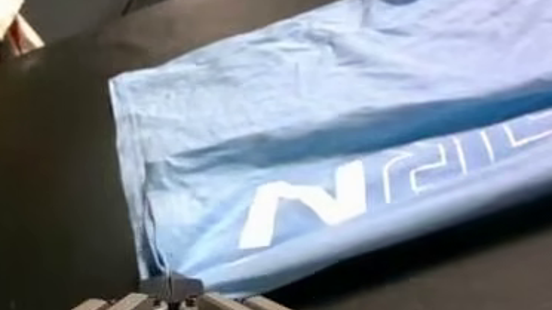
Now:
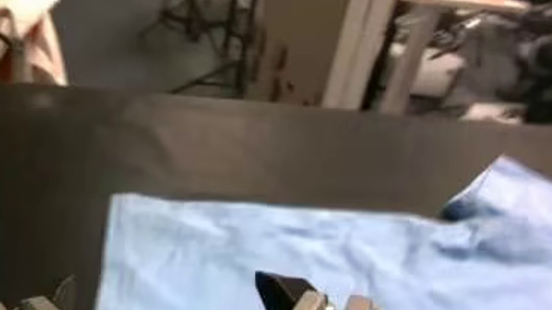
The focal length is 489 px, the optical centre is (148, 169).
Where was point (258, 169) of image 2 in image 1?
[222, 23]
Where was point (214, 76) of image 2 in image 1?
hidden
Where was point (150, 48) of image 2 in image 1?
hidden
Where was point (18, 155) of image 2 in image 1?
[23, 100]
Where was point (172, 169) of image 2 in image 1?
[149, 54]
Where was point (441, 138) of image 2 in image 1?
out of view
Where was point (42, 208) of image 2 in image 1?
[52, 121]
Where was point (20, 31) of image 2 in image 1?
out of view
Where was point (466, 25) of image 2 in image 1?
out of view
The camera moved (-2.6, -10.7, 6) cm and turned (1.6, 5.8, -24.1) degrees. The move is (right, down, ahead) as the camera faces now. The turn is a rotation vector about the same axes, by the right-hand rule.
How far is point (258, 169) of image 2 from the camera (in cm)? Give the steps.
Match in image 1: (222, 23)
Lens distortion: small
Corrected for the turn = (222, 23) rotated by (-1.6, -5.8, 24.1) degrees = (222, 71)
Shift in y = 71 - 169 = -98 px
Pixels from centre = 71 - 169 = -98 px
Depth = (focal length * move down - pixels from centre * move ahead) / shift = (489 * (-10.7) - (-98) * 6) / (-98) = (-5232.3 - (-588)) / (-98) = -4644.3 / (-98) = 47.4 cm
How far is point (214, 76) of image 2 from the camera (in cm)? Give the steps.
Match in image 1: hidden, so can't triangulate
Depth ≈ 270.2 cm
